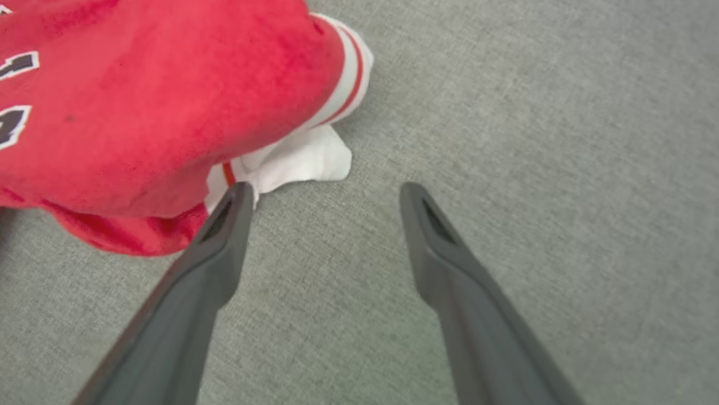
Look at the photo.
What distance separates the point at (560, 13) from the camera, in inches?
About 6.8 inches.
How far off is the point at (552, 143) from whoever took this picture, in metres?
About 0.162 metres.
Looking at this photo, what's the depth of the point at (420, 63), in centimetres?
About 15.9 centimetres.
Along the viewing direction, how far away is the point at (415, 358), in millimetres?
About 147 millimetres.
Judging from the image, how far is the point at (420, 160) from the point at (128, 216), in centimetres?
About 11.0 centimetres.
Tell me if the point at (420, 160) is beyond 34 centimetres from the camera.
No.
